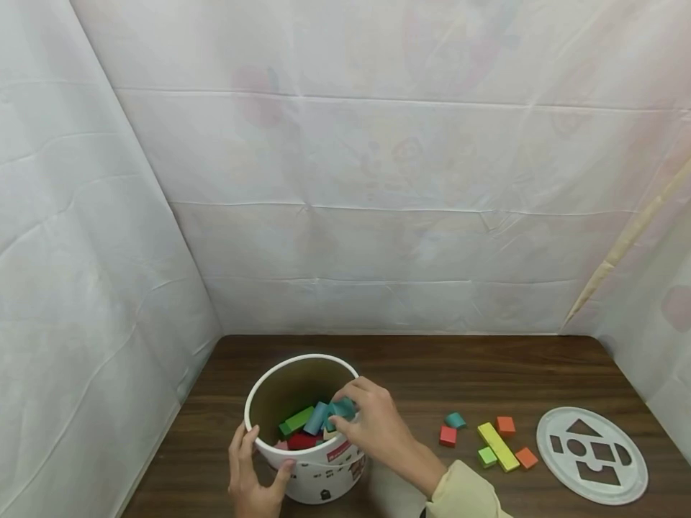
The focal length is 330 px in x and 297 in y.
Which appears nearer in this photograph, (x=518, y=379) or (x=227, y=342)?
(x=518, y=379)

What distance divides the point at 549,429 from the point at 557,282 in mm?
330

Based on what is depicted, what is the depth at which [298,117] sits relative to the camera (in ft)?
1.66

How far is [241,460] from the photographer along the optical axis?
45.1cm

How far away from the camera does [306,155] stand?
543mm

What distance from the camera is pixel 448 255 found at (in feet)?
2.17

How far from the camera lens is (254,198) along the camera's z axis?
1.991 ft

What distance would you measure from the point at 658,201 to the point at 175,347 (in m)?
0.99

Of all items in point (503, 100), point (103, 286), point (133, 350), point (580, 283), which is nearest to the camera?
point (503, 100)

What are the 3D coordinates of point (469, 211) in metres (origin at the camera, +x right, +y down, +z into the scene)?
(0.227, -0.097, 0.595)

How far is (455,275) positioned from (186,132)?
563 mm

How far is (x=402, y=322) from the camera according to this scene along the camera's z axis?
0.81 metres

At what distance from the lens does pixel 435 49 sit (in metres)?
0.44

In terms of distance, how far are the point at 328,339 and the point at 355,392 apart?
43.5cm

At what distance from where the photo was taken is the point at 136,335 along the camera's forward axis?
60.6 cm

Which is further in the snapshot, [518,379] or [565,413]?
[518,379]

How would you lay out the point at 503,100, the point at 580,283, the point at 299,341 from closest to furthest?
the point at 503,100
the point at 580,283
the point at 299,341

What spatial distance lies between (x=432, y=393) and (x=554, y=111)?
62.1 cm

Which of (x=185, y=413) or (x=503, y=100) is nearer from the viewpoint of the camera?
(x=503, y=100)

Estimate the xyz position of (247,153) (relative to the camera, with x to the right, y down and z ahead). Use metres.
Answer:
(-0.156, -0.187, 0.552)

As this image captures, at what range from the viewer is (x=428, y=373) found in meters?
0.74

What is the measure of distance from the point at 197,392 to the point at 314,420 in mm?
296

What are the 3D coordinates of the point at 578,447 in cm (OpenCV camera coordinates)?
(42.3, 38.2, 57.5)
